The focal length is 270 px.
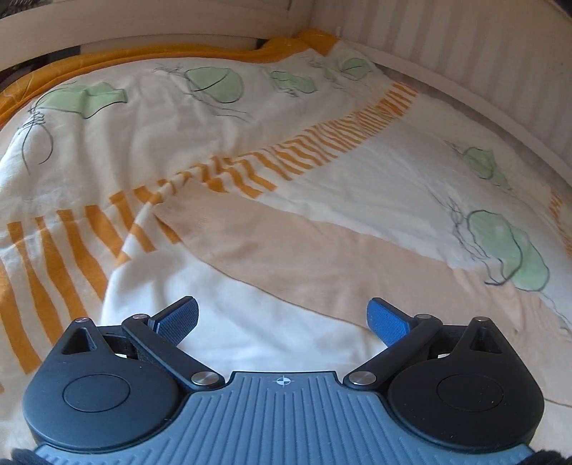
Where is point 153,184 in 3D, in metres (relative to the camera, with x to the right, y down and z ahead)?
(-0.135, -0.058, 0.251)

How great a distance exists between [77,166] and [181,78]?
0.262 metres

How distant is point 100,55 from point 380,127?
0.702 m

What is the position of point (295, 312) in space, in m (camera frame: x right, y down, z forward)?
(0.010, 0.057, 0.201)

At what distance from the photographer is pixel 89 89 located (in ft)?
0.791

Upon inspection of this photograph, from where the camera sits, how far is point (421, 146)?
25.08 inches

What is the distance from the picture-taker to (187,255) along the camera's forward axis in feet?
0.707

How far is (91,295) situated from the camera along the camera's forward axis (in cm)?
15.7

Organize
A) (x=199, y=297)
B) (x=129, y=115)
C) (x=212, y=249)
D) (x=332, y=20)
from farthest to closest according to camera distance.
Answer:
(x=332, y=20) > (x=129, y=115) > (x=212, y=249) > (x=199, y=297)

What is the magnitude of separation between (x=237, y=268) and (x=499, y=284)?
36.1 centimetres

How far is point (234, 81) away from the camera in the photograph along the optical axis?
447 mm

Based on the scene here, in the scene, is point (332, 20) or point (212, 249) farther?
point (332, 20)

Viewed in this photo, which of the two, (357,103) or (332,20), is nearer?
(357,103)

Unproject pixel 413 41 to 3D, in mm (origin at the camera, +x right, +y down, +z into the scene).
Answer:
(569, -861, 815)

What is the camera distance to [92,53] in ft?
1.121

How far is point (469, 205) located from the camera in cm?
46.6

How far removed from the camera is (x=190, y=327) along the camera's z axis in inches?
4.62

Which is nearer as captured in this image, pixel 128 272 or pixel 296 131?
pixel 128 272

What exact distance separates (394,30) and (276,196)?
112.2cm

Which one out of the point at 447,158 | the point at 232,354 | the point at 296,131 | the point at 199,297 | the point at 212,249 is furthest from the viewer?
the point at 447,158

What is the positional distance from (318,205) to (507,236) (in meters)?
0.444

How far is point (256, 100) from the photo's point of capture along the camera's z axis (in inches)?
18.56

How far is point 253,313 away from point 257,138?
12.05 inches
